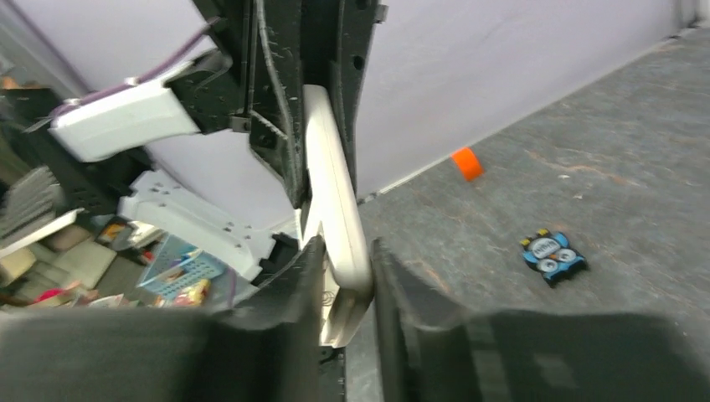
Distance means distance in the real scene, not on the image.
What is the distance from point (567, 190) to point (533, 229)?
0.255 feet

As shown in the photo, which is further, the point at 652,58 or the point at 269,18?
the point at 652,58

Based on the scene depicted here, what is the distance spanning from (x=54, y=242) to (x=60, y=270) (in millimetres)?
339

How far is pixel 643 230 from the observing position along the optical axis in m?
0.406

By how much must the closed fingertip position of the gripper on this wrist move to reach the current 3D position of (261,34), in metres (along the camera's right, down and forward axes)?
(-0.045, -0.101, 0.033)

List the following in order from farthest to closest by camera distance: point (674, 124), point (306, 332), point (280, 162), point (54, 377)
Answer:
point (674, 124)
point (280, 162)
point (306, 332)
point (54, 377)

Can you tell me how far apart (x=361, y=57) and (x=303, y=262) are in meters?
0.132

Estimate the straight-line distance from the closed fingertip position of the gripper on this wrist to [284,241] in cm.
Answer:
39.3

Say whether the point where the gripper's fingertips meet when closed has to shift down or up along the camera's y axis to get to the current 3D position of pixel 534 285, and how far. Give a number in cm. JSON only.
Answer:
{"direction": "down", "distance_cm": 8.2}

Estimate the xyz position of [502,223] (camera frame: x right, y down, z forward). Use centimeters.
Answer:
(21.7, 3.0, 52.3)

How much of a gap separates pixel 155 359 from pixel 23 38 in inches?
33.35

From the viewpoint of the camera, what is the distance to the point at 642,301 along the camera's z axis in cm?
35.8

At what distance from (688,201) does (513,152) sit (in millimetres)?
253

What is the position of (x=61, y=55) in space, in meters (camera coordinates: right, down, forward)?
(-0.526, -0.264, 0.646)

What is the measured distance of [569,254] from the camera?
414mm

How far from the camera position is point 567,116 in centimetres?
60.6

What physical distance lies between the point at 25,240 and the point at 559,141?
104.0cm

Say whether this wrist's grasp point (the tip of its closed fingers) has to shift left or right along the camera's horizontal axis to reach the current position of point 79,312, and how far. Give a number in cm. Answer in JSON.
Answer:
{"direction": "left", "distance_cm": 2.4}

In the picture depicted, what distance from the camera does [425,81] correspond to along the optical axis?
0.698m

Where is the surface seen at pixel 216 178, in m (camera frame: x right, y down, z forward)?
(-0.305, -0.052, 0.806)

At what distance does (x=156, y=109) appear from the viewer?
339 mm

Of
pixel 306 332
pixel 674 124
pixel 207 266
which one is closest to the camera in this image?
pixel 306 332

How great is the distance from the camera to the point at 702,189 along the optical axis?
0.402 meters

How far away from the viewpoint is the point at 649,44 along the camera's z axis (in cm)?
67.1

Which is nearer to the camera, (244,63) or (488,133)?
(244,63)

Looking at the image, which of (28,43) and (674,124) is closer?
(674,124)

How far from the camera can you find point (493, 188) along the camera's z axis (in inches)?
22.93
